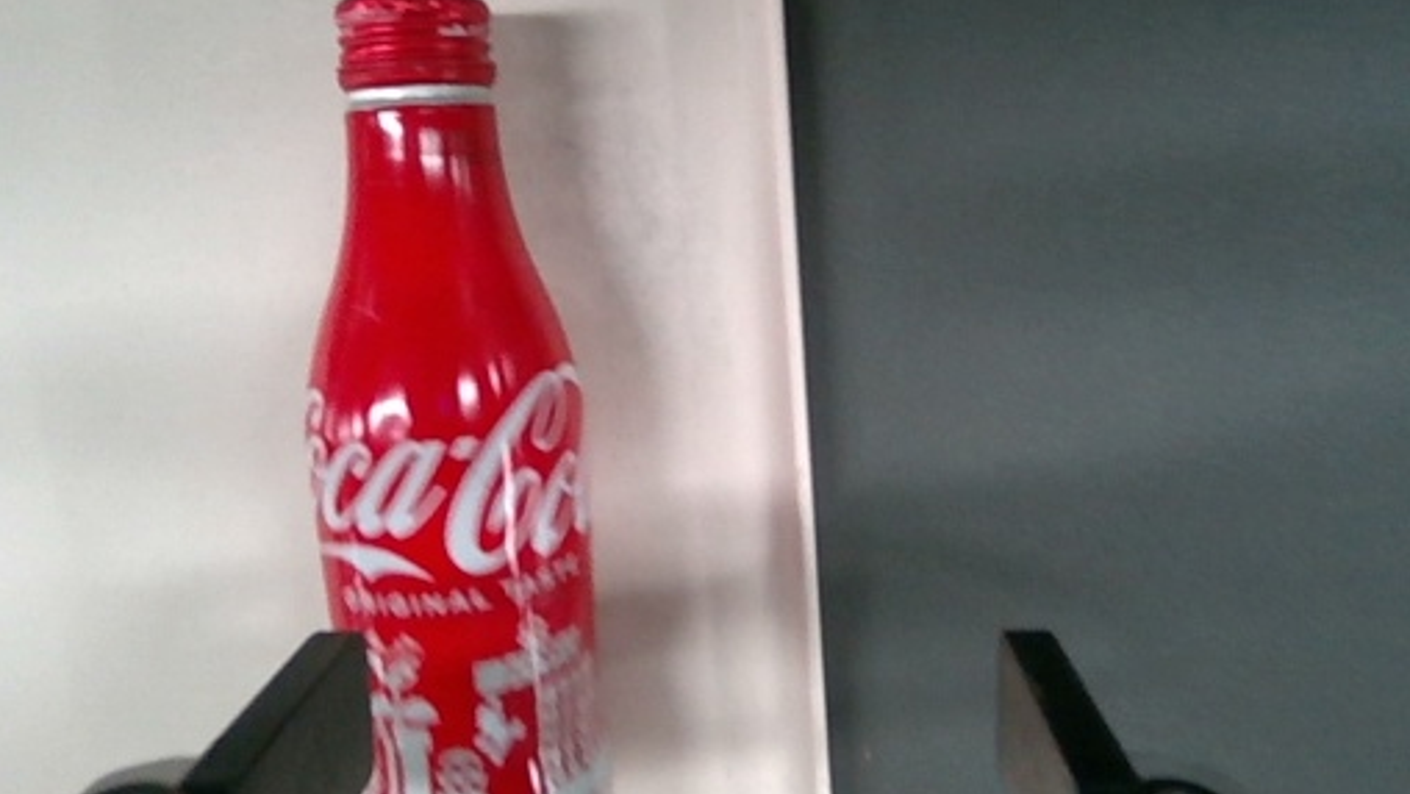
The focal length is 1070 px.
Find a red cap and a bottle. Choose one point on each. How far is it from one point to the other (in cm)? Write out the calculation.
Red cap: at (403, 34), depth: about 18.9 cm
Bottle: at (445, 401), depth: about 18.6 cm
Gap across the image: about 6.5 cm
Depth gap = 18.9 - 18.6 = 0.3 cm
Straight-line distance = sqrt(gap across the image^2 + depth gap^2) = sqrt(6.5^2 + 0.3^2) = 6.5 cm
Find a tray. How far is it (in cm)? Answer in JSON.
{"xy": [95, 137], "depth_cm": 23.4}
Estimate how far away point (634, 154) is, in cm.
23.6
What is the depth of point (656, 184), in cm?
23.7
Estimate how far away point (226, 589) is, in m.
0.25
